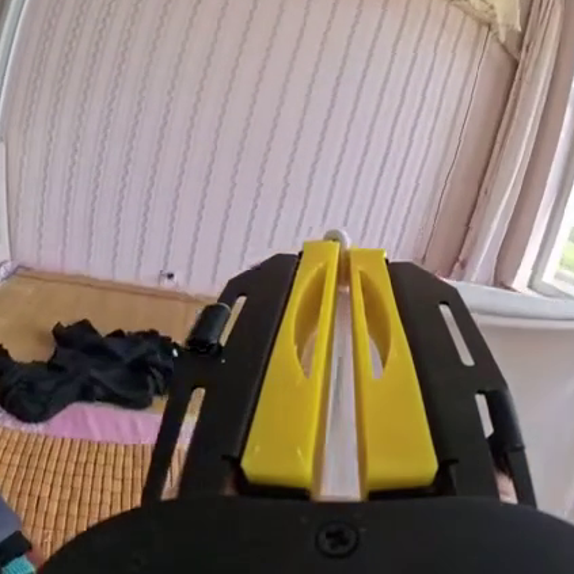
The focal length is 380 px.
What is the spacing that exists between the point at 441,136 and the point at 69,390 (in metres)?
2.381

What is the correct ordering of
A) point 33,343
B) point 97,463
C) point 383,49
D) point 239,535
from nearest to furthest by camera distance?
point 239,535, point 97,463, point 33,343, point 383,49

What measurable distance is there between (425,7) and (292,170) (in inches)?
50.18

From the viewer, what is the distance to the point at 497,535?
0.150 ft

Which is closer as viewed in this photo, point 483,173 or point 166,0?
point 166,0

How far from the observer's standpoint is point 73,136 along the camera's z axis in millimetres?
1653

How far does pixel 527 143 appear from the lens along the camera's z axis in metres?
2.095

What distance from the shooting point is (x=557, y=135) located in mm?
1963

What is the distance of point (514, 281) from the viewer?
233.0 cm

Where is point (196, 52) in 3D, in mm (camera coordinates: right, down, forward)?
(-481, -1112, 1617)

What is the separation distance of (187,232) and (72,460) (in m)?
1.341

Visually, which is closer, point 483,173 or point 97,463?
point 97,463

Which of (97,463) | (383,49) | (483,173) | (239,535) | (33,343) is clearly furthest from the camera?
(483,173)

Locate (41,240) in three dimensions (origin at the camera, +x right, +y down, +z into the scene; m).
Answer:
(-1.320, -0.205, 1.828)

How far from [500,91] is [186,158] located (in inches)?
82.97

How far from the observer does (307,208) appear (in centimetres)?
217.7

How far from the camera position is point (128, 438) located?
3.667 ft

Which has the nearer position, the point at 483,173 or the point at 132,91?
the point at 132,91

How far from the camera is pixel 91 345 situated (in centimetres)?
136.8

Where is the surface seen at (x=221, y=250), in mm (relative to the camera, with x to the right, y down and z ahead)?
(-369, -200, 2144)

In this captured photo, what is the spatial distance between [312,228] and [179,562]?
7.284 ft

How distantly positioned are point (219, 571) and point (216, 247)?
2.131 m

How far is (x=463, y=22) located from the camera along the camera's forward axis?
182.7cm
